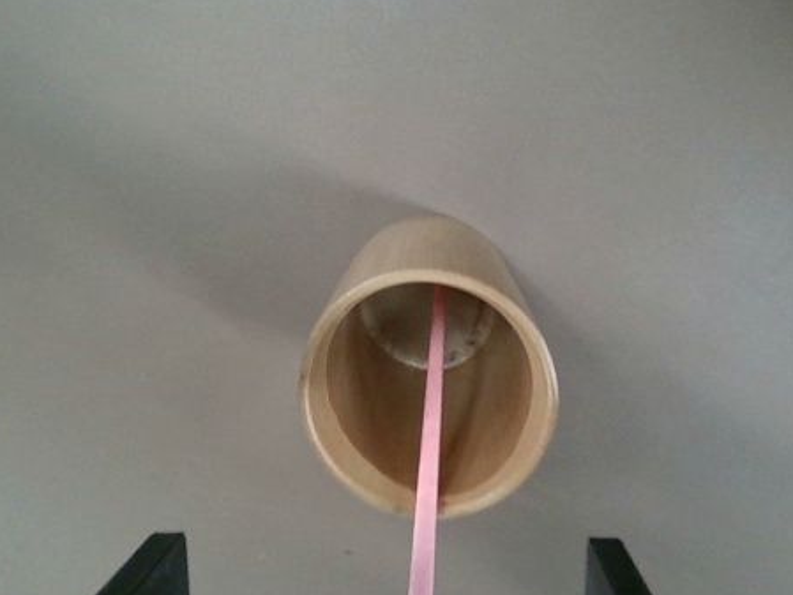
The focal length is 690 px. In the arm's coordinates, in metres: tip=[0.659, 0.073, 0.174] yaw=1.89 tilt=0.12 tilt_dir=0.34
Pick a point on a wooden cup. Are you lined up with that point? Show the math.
Wooden cup: pixel (366, 355)
Spot straight below the gripper: (411, 351)
Offset right in the picture ≈ -0.018 m
Offset up in the picture ≈ 0.005 m
Picture right, in the arm's axes = (cos(yaw), sin(yaw)) = (cos(1.89), sin(1.89)) = (-0.314, 0.949)
Picture up, in the arm's axes = (-sin(yaw), cos(yaw)) = (-0.949, -0.314)
Move = offset right × picture right + offset up × picture up = -0.018 × (-0.314, 0.949) + 0.005 × (-0.949, -0.314) = (0.001, -0.019) m
Goal = tip + move = (0.659, 0.073) + (0.001, -0.019) = (0.660, 0.054) m
Length of the move = √(0.001² + (-0.019)²) = 0.019 m
Lined up (within 0.02 m)? 0.019 < 0.02, so yes
